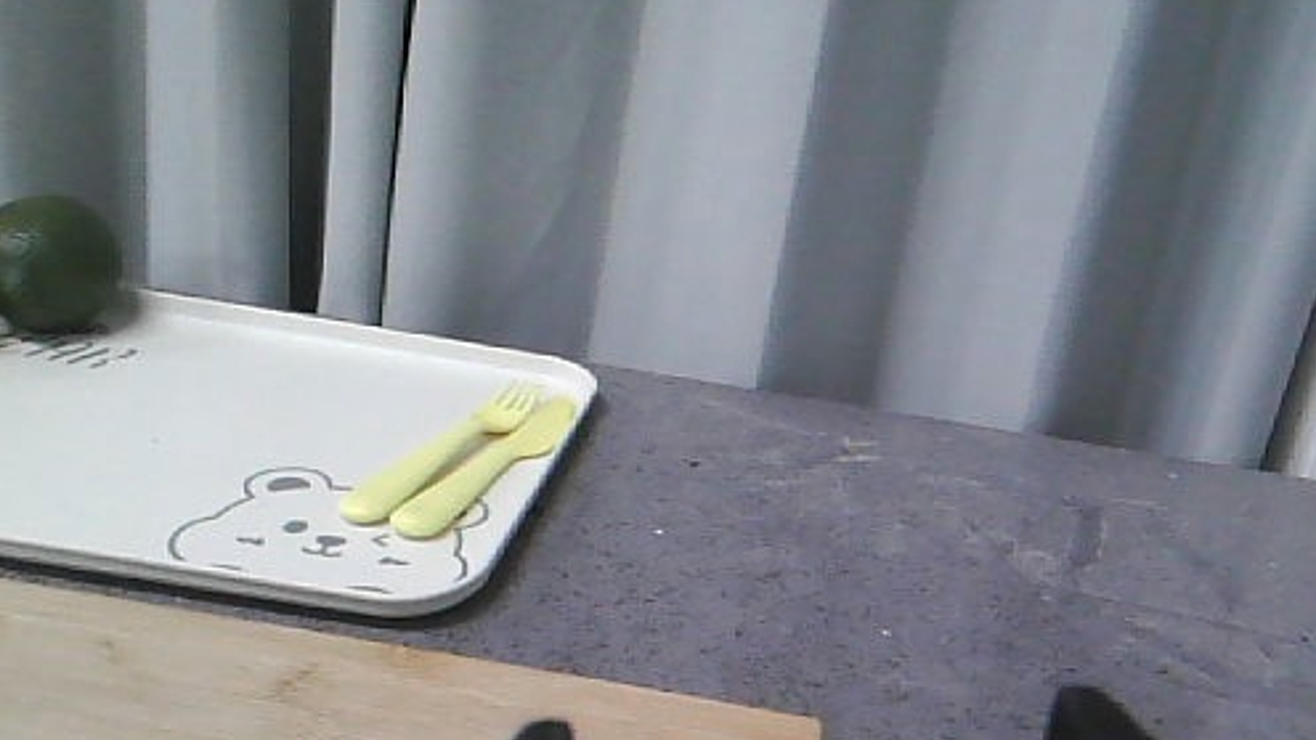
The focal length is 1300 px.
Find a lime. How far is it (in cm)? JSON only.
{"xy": [43, 255], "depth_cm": 64.7}
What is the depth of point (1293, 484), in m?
0.75
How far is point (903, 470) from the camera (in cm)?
69.2
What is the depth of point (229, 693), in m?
0.42
